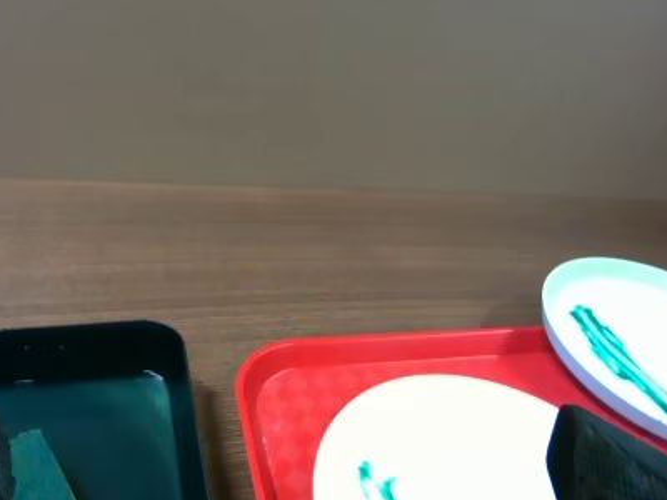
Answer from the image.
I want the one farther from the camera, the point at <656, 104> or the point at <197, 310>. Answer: The point at <656, 104>
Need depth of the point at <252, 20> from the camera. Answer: Roughly 52.1 cm
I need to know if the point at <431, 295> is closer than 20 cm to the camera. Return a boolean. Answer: False
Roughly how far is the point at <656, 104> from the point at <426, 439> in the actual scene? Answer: Roughly 58.4 cm
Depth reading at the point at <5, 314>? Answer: Roughly 35.9 cm
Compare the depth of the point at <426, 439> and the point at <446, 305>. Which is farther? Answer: The point at <446, 305>
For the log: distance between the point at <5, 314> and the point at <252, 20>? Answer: Roughly 34.9 cm
